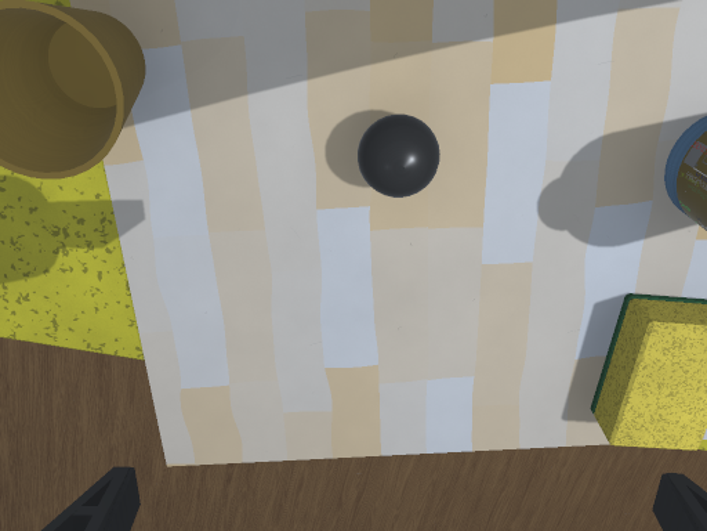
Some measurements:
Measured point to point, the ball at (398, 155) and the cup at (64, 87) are 0.176 m apart.
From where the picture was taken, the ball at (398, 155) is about 0.329 m away.
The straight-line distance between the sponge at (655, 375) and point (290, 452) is 0.238 m.
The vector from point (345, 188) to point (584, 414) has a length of 0.227 m.
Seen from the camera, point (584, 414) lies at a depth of 0.453 m.
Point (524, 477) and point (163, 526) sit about 0.890 m from each other.
